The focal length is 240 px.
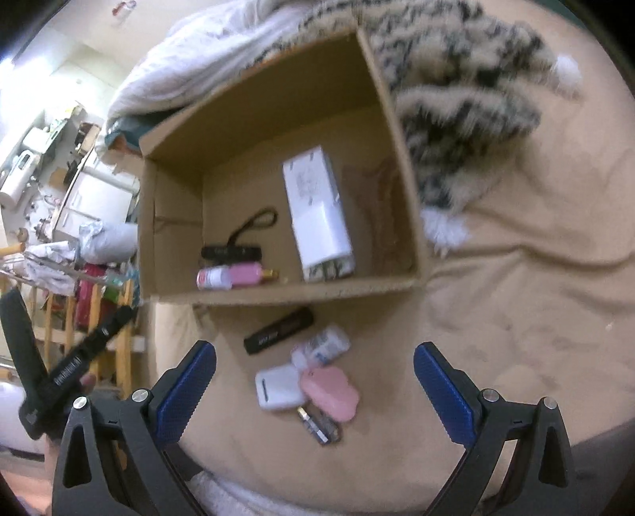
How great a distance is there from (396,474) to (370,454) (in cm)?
3.2

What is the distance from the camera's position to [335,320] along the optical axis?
215 millimetres

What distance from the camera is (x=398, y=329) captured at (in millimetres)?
188

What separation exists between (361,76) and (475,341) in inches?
9.46

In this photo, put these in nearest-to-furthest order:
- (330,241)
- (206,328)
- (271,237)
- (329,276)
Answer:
(330,241)
(329,276)
(271,237)
(206,328)

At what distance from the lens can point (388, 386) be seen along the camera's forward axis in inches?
7.02

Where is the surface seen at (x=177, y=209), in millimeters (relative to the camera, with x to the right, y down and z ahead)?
(-183, -88, 280)

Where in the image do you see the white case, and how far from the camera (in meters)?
[276, 387], 0.205 meters

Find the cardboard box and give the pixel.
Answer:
(285, 293)

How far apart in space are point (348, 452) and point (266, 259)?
21.4 centimetres

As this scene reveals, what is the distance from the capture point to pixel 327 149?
0.748 ft

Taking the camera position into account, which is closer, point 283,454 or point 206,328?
point 283,454

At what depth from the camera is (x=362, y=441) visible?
173 millimetres

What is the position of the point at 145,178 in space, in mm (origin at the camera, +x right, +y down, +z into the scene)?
(-212, -121, 232)

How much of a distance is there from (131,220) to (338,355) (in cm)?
264.1

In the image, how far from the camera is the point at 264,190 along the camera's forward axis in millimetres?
266

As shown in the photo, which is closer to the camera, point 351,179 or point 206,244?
point 351,179

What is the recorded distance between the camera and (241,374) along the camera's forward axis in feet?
0.81

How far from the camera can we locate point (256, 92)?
0.560 feet
